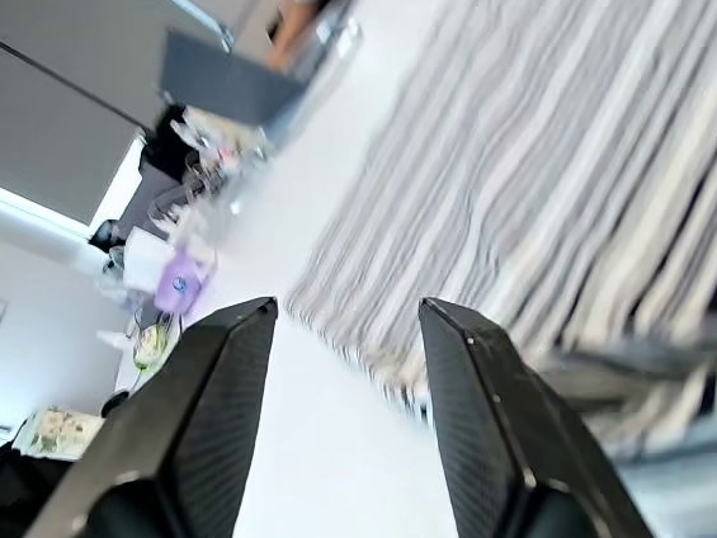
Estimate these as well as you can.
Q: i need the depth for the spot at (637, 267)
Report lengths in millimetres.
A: 140 mm
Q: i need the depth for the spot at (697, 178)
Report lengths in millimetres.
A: 138 mm
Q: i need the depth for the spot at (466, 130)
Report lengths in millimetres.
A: 270 mm
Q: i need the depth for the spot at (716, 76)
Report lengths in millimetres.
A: 150 mm
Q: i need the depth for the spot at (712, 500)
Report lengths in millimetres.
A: 97 mm
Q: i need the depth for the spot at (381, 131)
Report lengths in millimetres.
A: 386 mm
